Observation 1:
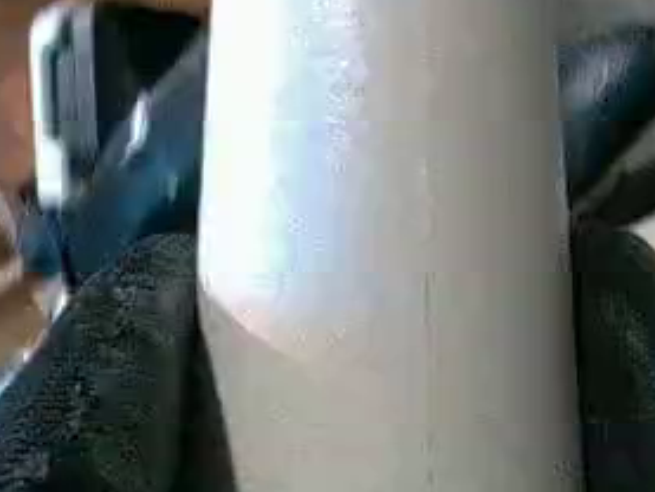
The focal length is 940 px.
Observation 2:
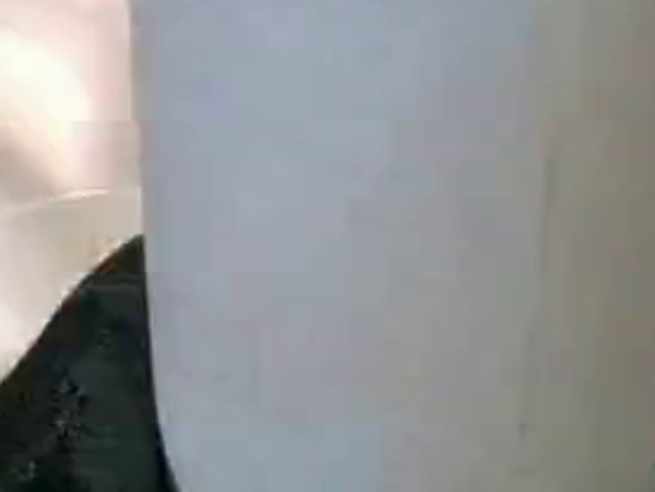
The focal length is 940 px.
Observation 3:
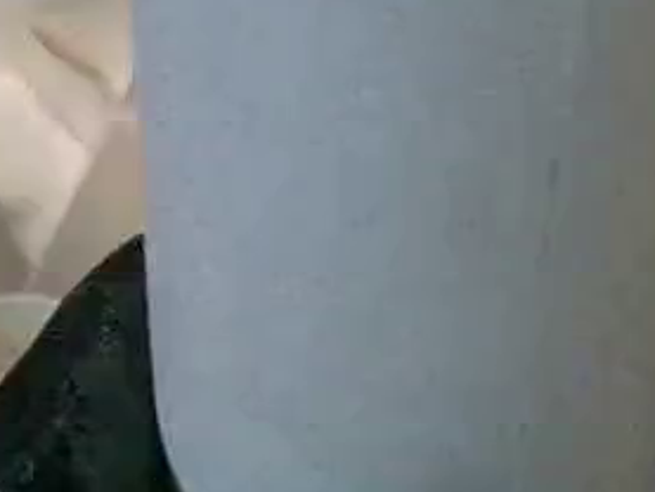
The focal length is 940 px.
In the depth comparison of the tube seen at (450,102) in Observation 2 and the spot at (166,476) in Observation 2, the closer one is the tube seen at (450,102) in Observation 2.
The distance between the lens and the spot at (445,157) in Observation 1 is 0.09m.
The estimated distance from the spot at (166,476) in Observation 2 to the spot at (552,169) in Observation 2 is 0.04m.
